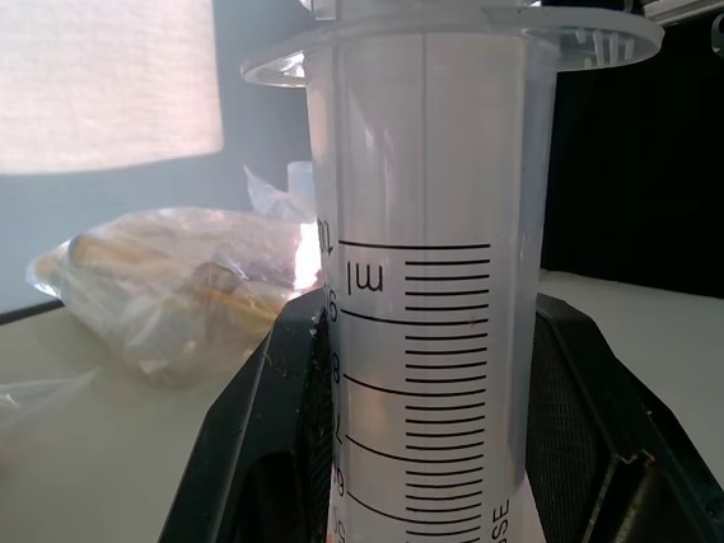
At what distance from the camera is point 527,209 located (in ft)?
0.243

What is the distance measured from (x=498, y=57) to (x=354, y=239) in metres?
0.032

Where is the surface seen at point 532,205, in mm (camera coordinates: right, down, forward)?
(25, -10, 75)

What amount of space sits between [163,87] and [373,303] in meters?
0.818

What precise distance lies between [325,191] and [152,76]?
794 mm

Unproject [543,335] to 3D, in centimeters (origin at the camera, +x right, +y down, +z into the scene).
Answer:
(2.8, 1.0, 7.9)

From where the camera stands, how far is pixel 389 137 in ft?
0.227

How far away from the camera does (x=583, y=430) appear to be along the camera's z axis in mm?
64

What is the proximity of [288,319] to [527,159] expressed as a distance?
0.146 feet

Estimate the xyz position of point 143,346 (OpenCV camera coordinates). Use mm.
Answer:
(-159, 55, 372)

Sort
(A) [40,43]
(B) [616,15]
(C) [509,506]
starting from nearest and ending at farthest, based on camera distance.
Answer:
(B) [616,15]
(C) [509,506]
(A) [40,43]

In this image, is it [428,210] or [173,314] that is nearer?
[428,210]

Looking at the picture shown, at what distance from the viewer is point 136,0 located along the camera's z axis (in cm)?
70.1

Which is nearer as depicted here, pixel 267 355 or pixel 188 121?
pixel 267 355

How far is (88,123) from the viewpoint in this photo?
702mm

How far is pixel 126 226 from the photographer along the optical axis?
560mm

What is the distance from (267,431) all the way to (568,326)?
0.047 m

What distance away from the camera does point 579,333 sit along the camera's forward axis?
0.075m

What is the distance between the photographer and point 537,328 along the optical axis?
8.2cm

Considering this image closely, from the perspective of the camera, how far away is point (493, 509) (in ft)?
0.276

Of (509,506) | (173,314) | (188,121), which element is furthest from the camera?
(188,121)

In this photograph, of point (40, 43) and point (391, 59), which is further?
point (40, 43)

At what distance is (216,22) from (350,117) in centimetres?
87.0
